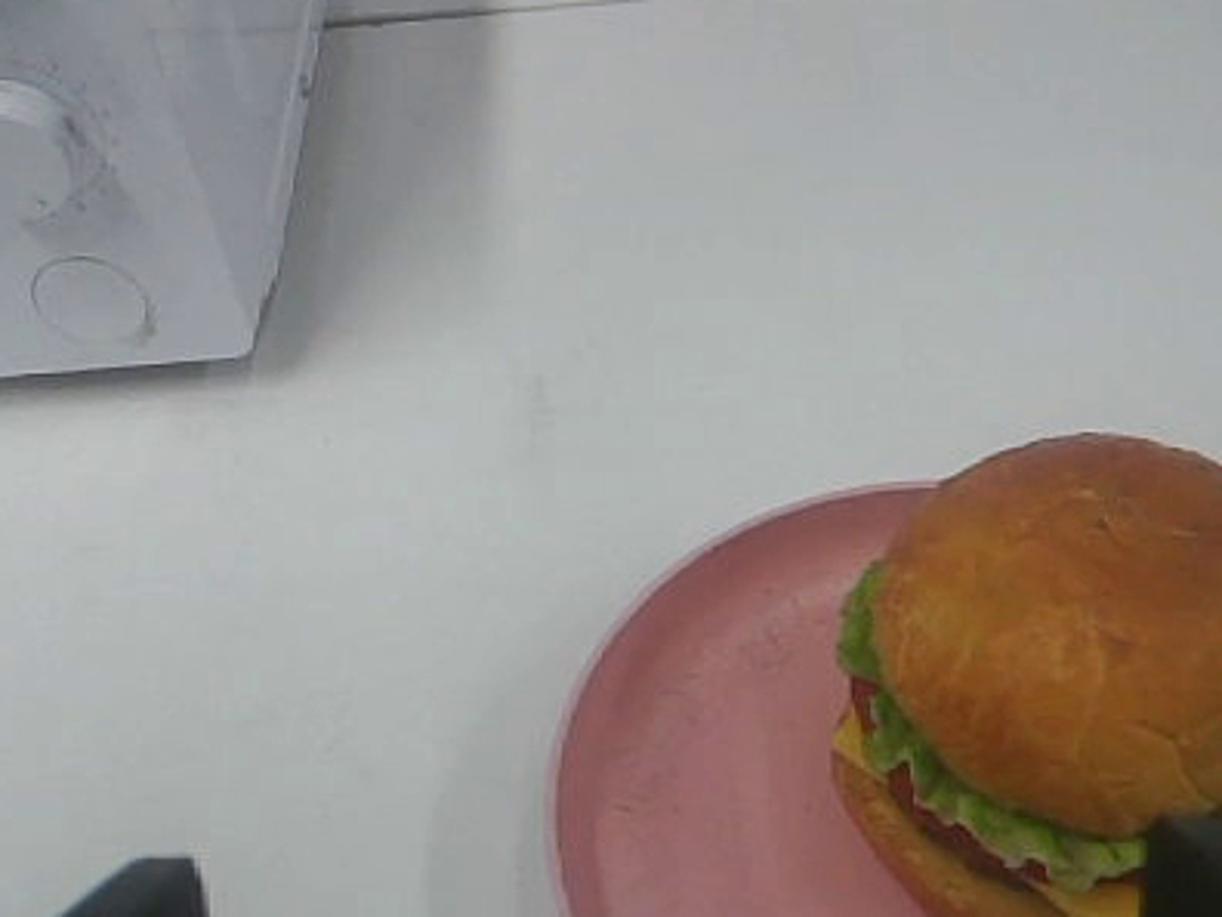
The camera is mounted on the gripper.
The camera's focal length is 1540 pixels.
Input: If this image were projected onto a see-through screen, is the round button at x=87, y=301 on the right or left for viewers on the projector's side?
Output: Left
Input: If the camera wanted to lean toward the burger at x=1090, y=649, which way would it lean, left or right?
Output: Right
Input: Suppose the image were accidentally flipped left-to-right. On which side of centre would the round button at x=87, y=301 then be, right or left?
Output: Right
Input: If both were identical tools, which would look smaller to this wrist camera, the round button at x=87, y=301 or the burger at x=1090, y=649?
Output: The round button
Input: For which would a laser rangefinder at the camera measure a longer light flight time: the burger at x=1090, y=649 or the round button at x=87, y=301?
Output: The round button
